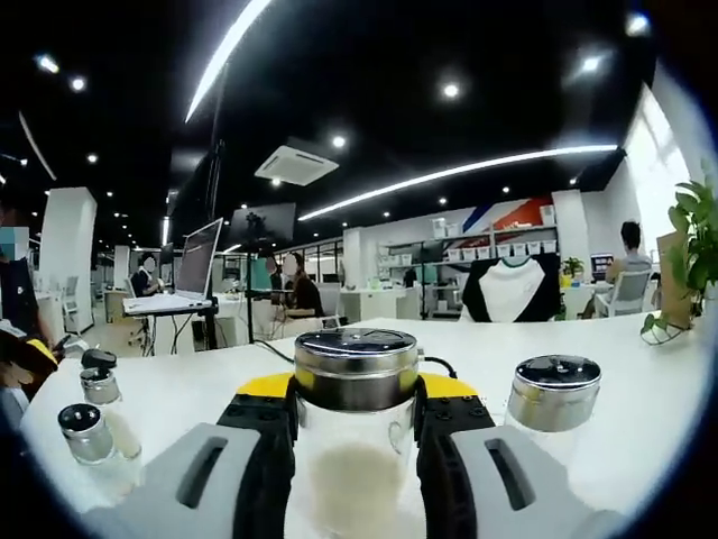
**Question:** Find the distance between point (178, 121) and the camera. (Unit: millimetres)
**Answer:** 1837 millimetres

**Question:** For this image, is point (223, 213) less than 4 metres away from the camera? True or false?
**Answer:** False

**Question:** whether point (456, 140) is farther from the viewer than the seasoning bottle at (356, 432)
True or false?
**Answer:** True

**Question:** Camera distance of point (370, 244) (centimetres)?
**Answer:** 559.3 centimetres

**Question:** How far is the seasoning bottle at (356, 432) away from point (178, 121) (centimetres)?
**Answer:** 334.0 centimetres

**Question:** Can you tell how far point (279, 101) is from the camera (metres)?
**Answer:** 2.033 metres

